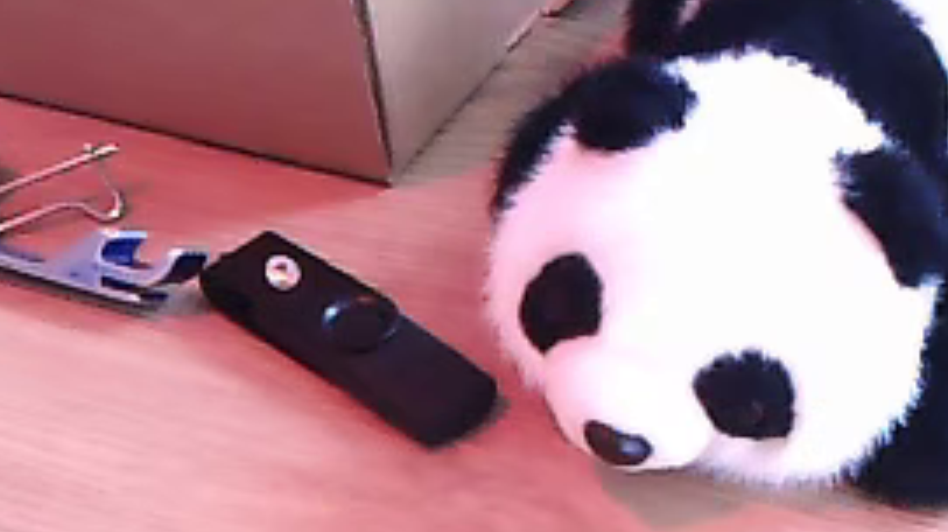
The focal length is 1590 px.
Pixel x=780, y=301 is 46 mm above the table.
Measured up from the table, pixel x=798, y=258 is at 51 mm.
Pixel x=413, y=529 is 0 mm above the table.
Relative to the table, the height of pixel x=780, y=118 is 63 mm.
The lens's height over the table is 208 mm.
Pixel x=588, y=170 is 56 mm above the table.
